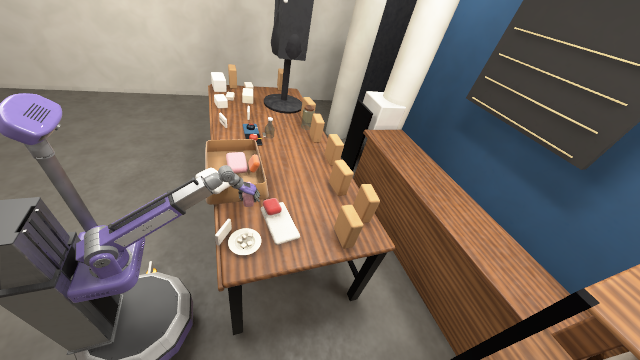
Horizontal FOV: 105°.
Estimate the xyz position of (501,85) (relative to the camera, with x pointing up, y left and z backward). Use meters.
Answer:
(0.910, -1.747, -2.407)

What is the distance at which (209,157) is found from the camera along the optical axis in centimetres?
189.2

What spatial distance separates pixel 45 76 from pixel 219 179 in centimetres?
427.4

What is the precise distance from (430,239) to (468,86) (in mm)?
2213

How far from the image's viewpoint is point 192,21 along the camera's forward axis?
3.577 meters

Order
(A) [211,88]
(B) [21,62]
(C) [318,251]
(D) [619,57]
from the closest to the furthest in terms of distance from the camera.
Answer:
(C) [318,251] → (D) [619,57] → (A) [211,88] → (B) [21,62]

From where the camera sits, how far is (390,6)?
11.323 feet

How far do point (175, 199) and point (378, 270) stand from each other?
1894mm

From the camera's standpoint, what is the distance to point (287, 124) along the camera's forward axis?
8.216 ft

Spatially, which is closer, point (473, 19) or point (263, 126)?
point (263, 126)

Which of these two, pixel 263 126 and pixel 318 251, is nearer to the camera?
pixel 318 251

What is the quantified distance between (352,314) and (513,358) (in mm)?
1217

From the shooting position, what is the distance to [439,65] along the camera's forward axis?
3.534 m

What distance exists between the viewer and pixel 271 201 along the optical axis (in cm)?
158.5

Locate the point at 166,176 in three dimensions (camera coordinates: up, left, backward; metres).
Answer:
(0.039, 1.691, -2.754)

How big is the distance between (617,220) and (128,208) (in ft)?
13.981

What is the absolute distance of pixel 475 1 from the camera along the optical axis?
117.62 inches

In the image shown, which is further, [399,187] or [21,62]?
[21,62]

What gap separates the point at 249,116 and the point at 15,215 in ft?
5.665

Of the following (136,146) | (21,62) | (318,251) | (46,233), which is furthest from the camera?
(21,62)

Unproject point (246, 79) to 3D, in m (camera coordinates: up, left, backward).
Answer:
(1.748, 1.279, -4.349)

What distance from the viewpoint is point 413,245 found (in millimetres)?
2266

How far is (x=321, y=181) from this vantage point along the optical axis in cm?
194.6
